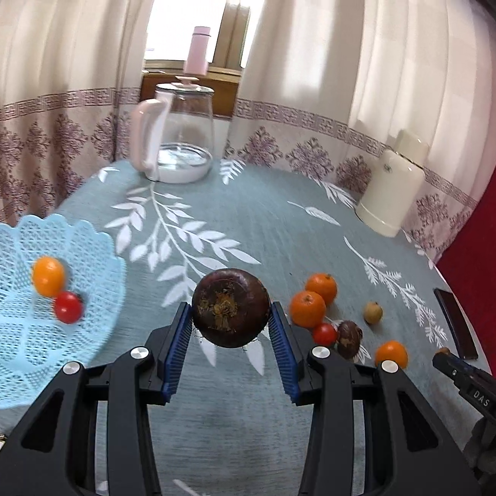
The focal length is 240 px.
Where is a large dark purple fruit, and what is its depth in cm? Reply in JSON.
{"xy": [230, 307], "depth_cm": 11.2}
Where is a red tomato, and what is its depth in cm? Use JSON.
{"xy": [68, 307], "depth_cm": 16.6}
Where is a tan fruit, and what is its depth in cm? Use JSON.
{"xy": [373, 312], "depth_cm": 24.3}
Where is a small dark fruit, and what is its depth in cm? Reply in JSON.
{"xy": [349, 338], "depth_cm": 19.4}
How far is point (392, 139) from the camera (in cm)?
54.8
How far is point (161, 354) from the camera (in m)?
0.08
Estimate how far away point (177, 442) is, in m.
0.12
